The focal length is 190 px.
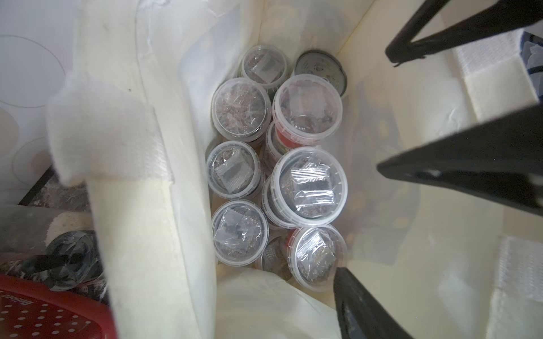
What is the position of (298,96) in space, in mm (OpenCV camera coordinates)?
(29, -68, 191)

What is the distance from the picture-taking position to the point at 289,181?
0.174 metres

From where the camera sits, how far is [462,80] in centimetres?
14.5

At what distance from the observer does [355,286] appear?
0.078 metres

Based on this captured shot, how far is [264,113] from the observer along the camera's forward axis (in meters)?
0.254

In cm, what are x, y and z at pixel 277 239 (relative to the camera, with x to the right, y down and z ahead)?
(1.0, 8.3, 24.0)

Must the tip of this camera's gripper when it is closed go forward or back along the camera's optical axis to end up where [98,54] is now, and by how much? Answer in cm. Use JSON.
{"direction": "back", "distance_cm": 1.7}

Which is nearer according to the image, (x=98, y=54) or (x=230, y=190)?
(x=98, y=54)

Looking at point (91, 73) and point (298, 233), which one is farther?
point (298, 233)

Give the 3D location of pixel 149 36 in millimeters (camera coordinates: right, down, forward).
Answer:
(-62, -64, 98)

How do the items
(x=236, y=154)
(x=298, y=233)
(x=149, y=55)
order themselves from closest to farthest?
(x=149, y=55), (x=298, y=233), (x=236, y=154)

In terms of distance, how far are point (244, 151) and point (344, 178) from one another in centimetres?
12.2

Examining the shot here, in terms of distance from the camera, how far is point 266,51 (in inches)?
11.10

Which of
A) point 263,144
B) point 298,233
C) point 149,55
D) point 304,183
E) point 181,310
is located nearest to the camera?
point 181,310

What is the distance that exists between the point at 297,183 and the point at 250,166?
8.0cm

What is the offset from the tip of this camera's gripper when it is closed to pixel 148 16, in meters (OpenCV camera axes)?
(-0.065, -0.128, 0.007)

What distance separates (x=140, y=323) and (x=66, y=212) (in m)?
0.372

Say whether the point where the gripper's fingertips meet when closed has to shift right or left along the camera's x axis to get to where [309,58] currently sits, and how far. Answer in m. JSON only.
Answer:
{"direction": "right", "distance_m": 0.053}

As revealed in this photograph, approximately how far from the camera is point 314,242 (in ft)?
0.703

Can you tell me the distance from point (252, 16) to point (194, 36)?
103 millimetres

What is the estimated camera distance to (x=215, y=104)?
9.90 inches

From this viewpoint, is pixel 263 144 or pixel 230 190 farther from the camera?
pixel 263 144

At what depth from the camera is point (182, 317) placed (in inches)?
2.79

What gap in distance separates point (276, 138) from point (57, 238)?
0.925 feet

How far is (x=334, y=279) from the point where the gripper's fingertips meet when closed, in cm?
3.3

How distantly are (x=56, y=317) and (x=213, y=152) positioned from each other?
294mm

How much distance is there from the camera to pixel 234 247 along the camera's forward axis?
8.39 inches
